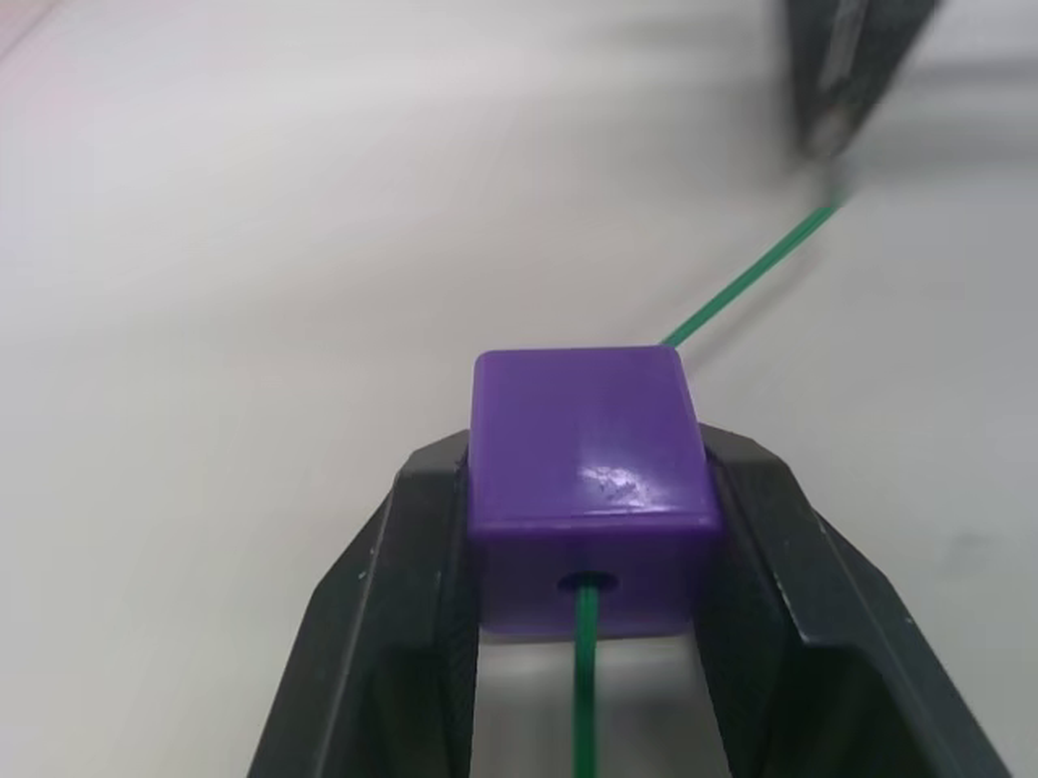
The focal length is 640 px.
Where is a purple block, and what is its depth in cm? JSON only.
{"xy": [589, 478], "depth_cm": 7.4}
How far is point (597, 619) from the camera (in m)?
0.086
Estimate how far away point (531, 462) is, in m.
0.076
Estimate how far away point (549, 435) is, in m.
0.079
